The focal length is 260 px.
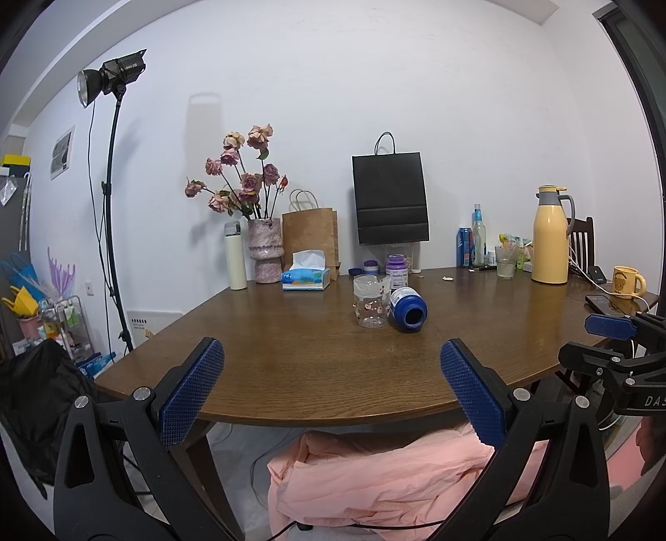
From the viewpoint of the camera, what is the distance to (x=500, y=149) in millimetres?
929

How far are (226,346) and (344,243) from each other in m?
0.682

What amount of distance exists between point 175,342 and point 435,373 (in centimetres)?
46.2

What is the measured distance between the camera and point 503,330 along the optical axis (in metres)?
0.378

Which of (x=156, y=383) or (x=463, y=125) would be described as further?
(x=463, y=125)

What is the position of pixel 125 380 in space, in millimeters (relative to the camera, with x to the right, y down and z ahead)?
(-316, 178, 267)

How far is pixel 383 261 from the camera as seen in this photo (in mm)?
1017

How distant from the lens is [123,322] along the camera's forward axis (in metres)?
0.727

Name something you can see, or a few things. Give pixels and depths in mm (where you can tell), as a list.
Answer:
- tissue box (306,277): 780 mm
- white flask (236,261): 841 mm
- brown table (300,357): 374 mm
- clear printed glass (370,300)
- blue cup (407,309): 421 mm

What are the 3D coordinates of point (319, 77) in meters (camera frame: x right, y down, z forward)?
(-0.054, -0.821, 0.902)

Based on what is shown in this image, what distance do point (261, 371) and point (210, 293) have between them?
0.841 metres

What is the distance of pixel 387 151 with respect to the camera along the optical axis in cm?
95.0

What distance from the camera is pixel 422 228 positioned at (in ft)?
2.811

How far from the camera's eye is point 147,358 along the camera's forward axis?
0.346 m

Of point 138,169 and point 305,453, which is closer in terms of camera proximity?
point 305,453

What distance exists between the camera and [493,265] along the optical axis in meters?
0.922

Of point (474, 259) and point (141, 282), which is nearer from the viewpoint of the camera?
point (474, 259)

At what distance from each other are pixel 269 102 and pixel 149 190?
70.7 centimetres
